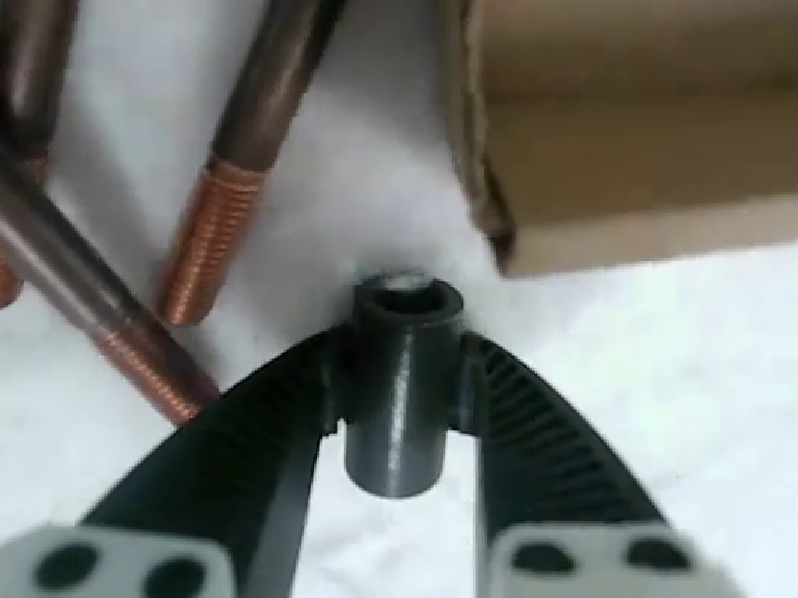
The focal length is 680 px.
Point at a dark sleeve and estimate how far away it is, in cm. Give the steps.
Location: (399, 425)
Edges: (405, 277), (405, 498)
Size in the image = 498 - 277 = 221 px
Physical size ~ 3.9 cm
Depth = focal length * physical size / size in the image = 680 * 3.9 / 221 = 12.0 cm
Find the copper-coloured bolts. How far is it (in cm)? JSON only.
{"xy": [269, 102], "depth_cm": 9.9}
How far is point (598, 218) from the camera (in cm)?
7.5
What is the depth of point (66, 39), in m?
0.09
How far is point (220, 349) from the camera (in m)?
0.13
